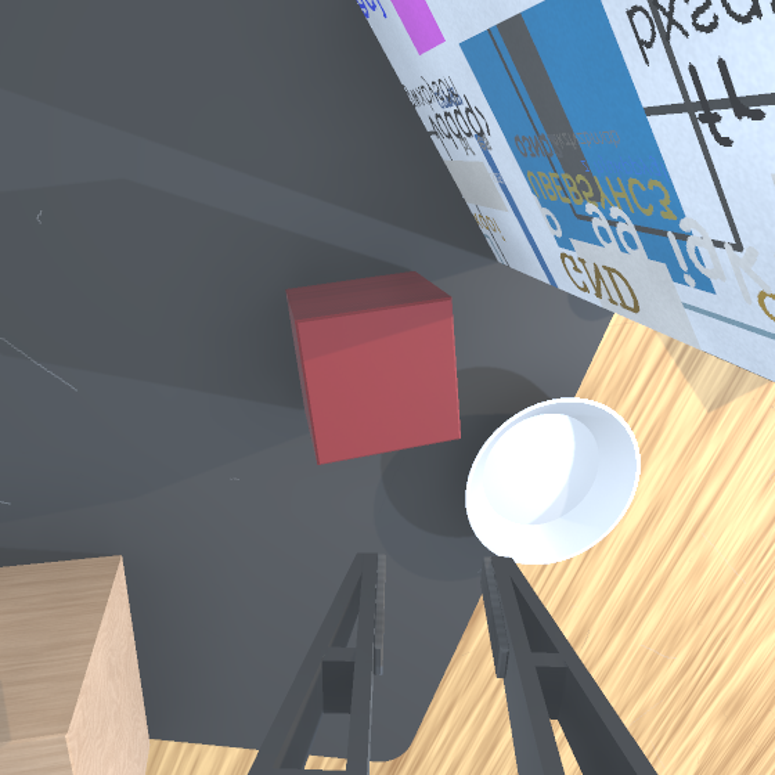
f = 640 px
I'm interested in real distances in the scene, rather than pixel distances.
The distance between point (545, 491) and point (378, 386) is 0.10 meters.
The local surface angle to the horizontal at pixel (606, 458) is 51°.
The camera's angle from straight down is 23°.
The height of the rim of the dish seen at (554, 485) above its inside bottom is 0.01 meters.
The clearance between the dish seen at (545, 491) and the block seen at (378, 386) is 0.02 meters.
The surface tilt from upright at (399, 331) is 90°.
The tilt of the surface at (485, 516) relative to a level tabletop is 51°.
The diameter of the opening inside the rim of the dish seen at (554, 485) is 0.06 meters.
